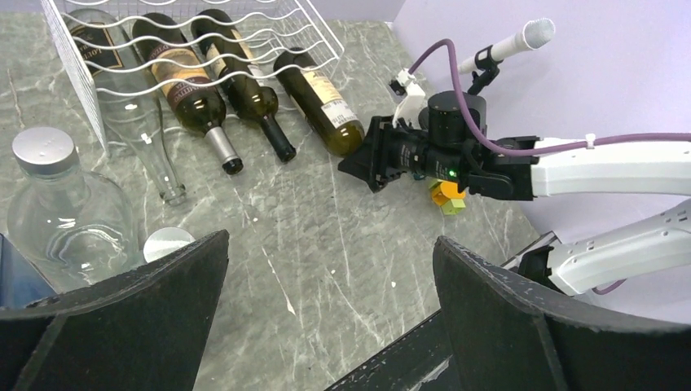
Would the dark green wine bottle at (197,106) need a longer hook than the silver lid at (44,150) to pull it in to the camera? yes
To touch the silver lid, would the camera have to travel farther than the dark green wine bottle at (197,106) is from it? no
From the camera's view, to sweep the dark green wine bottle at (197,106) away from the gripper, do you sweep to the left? yes
